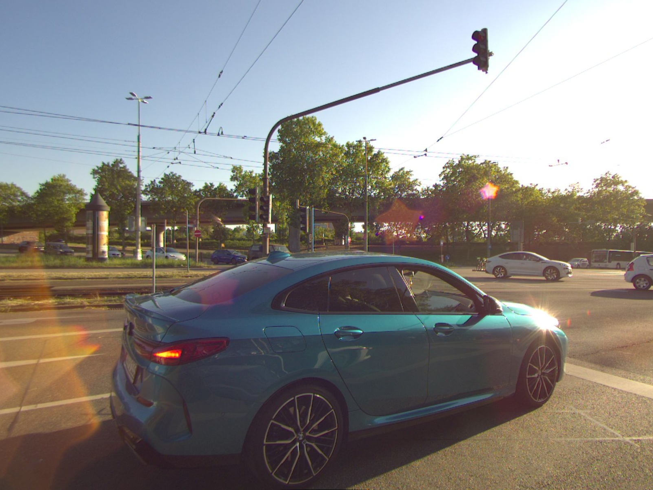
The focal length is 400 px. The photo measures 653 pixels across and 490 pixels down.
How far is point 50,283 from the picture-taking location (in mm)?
15366

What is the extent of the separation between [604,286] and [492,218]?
52258 mm

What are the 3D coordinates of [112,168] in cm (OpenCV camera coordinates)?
(-3765, -1299, 7095)

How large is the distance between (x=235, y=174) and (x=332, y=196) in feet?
43.9

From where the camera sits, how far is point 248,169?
55.6 meters

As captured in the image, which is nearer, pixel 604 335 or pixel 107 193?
pixel 604 335

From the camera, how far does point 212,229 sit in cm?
6000

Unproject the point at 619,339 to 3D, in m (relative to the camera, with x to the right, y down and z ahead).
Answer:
(4.96, 1.54, 6.75)

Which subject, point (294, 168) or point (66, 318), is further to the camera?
point (294, 168)

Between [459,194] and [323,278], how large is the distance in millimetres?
69485

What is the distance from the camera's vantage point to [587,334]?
7.08 meters

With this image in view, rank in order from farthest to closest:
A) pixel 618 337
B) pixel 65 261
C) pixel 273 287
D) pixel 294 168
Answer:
pixel 294 168 → pixel 65 261 → pixel 618 337 → pixel 273 287

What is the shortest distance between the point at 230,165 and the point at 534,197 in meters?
50.4

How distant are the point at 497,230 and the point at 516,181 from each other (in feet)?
58.8

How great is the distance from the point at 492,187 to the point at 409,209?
55.3 ft

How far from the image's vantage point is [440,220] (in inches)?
2824

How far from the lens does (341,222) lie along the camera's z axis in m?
55.1

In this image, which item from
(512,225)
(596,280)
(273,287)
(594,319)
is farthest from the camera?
(512,225)

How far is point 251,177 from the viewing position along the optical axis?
5359 centimetres

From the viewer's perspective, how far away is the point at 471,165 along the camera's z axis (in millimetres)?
68034

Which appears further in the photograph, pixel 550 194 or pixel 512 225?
pixel 550 194

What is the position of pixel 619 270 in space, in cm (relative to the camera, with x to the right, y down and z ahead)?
(1287, 107, 1756)

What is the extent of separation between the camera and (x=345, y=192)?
60125mm
